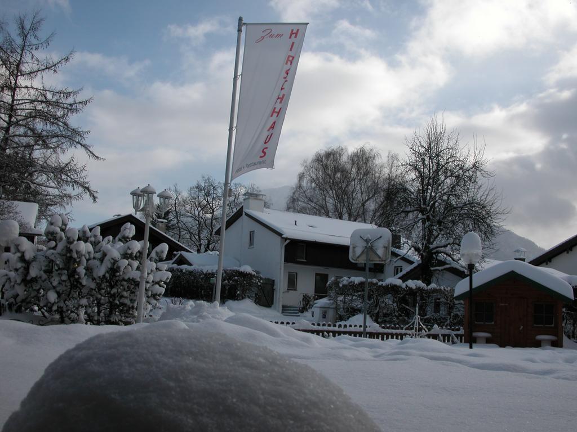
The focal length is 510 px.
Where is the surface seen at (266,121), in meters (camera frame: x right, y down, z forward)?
(-0.63, -2.69, 14.35)

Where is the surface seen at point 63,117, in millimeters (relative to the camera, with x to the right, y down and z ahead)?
(-9964, -4388, 22453)

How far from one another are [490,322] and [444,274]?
52.7ft

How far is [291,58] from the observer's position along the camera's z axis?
14188 mm

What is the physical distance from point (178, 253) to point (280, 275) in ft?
25.5

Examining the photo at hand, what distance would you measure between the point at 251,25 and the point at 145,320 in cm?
898

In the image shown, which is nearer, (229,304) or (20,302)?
(20,302)

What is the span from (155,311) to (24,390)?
1428cm

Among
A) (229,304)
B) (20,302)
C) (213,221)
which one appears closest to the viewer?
(20,302)

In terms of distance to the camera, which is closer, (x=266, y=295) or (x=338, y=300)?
(x=338, y=300)

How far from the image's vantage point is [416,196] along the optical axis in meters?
28.3

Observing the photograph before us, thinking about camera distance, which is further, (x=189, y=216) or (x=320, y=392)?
(x=189, y=216)

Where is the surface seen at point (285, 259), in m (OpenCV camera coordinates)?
(-0.20, 2.77, 32.12)

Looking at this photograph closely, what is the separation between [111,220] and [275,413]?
32356mm

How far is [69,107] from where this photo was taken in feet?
74.7

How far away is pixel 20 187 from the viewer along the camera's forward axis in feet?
65.2

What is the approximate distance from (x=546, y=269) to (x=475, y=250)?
5459mm

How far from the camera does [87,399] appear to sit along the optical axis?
1.47 m

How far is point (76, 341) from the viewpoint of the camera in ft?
18.3

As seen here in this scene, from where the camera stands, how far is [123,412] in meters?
1.42

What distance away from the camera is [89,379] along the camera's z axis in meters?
1.53

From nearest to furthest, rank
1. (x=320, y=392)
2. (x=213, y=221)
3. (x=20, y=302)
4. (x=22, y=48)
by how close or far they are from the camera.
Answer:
(x=320, y=392) < (x=20, y=302) < (x=22, y=48) < (x=213, y=221)

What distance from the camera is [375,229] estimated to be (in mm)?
15523
